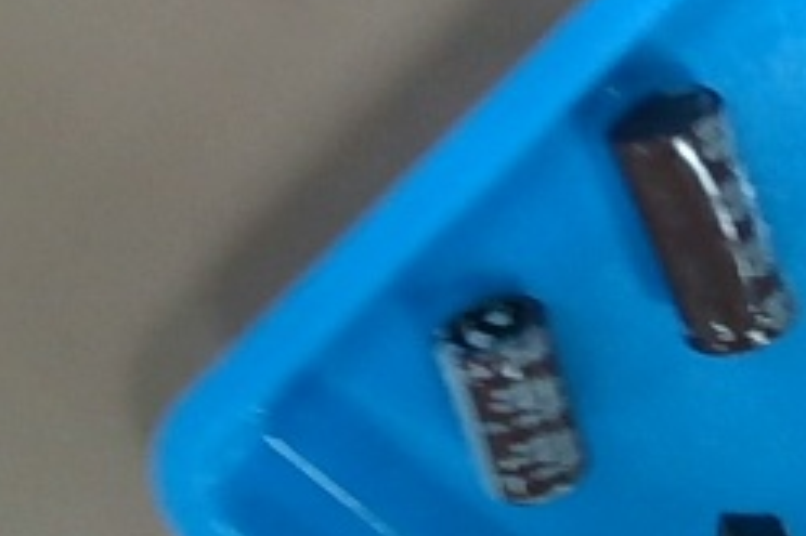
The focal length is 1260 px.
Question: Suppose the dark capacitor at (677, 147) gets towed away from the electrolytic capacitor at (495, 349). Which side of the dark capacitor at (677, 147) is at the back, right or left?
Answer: left

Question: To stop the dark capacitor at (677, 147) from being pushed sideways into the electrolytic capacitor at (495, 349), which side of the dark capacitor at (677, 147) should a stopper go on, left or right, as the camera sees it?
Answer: left

